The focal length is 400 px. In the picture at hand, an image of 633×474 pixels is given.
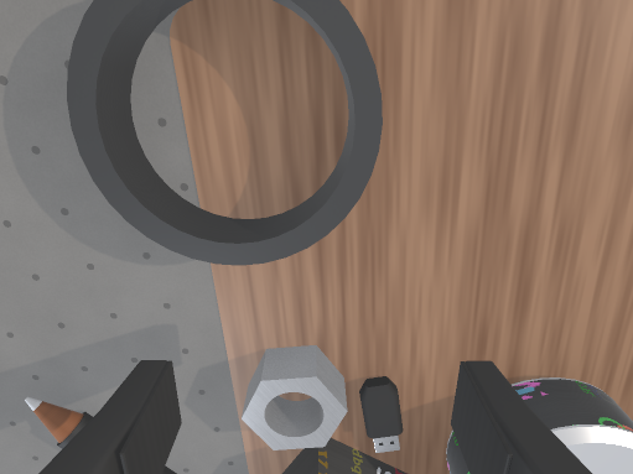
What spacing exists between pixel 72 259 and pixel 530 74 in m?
0.185

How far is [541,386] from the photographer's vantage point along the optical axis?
17.7 centimetres

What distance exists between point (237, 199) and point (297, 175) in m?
0.025

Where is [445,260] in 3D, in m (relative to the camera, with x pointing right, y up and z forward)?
(0.052, -0.010, 0.163)

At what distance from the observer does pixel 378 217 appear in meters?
0.156

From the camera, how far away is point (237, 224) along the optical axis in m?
0.150

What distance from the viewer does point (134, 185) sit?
13.1 cm

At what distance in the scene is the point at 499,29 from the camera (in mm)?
131

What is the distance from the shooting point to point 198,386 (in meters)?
0.188

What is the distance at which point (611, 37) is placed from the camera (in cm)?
13.3

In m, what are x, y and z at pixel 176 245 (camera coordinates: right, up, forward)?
(-0.047, -0.003, 0.134)

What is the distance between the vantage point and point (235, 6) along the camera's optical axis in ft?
0.422

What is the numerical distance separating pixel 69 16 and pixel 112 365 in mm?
141

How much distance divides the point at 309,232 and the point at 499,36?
3.53 inches

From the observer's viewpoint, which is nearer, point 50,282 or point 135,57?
point 135,57

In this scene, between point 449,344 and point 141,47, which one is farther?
point 449,344

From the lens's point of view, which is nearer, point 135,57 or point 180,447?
point 135,57
